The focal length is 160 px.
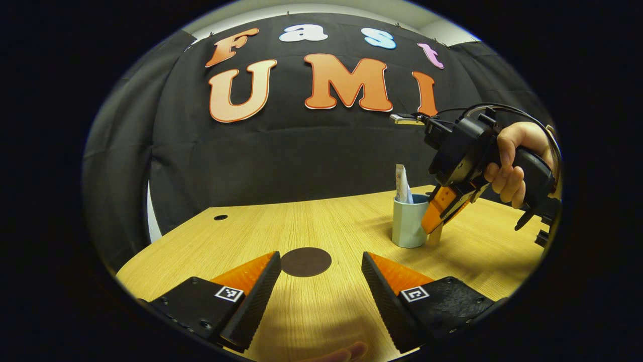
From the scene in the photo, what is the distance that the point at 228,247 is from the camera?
30.9cm

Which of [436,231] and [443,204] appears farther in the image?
[436,231]

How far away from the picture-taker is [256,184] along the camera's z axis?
0.60 meters

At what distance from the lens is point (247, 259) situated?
270 millimetres

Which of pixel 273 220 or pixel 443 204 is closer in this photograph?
pixel 443 204

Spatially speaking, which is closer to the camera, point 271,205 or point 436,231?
point 436,231

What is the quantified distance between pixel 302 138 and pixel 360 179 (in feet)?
0.98

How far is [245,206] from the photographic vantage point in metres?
0.60

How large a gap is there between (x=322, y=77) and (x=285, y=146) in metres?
0.36

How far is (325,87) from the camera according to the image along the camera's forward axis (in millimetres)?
517

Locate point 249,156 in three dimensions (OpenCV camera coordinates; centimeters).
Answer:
(-26.6, -12.8, 56.3)

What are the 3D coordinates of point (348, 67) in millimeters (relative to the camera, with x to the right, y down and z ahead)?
(123, -573, 498)

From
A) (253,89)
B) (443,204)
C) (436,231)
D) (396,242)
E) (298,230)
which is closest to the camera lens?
(443,204)

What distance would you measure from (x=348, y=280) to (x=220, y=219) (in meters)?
0.47

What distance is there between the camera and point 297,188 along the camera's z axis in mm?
631

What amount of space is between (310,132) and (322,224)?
378 mm

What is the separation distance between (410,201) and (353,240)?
6.11 inches

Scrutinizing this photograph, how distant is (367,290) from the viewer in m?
0.18

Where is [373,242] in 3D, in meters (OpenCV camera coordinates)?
(0.116, 0.139, 0.313)

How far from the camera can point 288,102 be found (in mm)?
522

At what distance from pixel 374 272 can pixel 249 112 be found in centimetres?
63.8

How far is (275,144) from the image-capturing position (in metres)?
0.57

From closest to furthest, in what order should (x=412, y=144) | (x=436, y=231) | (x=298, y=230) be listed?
(x=436, y=231) < (x=298, y=230) < (x=412, y=144)
